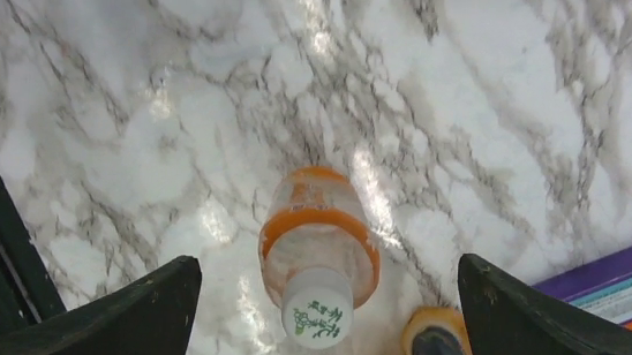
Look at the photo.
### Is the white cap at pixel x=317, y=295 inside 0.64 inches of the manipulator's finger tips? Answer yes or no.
no

